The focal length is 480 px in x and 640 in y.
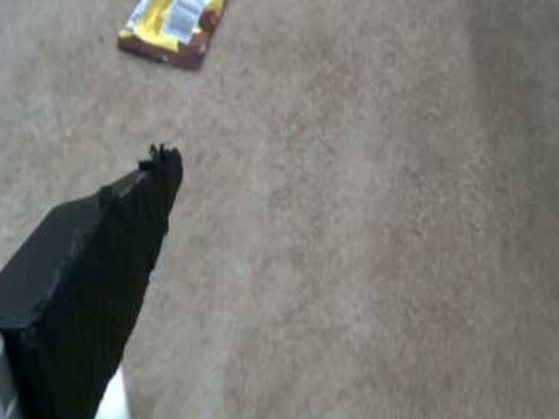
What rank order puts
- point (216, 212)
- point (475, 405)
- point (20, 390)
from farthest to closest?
1. point (216, 212)
2. point (475, 405)
3. point (20, 390)

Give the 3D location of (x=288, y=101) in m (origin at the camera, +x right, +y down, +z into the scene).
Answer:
(0.008, -0.067, 0.390)

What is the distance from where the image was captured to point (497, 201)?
334mm

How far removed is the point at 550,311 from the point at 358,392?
0.437 feet

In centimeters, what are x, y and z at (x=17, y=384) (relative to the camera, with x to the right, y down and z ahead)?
(-3.7, 1.9, 7.6)

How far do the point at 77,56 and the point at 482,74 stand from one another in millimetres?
348

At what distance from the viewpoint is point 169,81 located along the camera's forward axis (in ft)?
1.333

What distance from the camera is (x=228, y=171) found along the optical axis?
36.2 cm

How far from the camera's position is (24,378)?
7.5cm

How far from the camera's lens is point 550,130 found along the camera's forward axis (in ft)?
1.183

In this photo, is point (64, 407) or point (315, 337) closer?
point (64, 407)

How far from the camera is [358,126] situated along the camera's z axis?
37.4 centimetres

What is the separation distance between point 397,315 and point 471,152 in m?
0.124

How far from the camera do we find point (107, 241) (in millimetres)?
94

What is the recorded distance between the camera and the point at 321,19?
43.4 centimetres

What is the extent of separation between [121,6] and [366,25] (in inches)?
8.91

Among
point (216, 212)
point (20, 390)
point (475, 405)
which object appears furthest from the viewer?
point (216, 212)

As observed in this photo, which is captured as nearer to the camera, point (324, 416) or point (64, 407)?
point (64, 407)

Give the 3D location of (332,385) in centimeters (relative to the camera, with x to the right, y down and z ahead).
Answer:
(3.2, 7.7, 28.5)

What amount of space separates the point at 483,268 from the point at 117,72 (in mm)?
313

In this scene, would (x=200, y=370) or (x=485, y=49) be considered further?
(x=485, y=49)

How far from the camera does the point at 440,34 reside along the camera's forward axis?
417 mm

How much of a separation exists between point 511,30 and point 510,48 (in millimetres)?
20
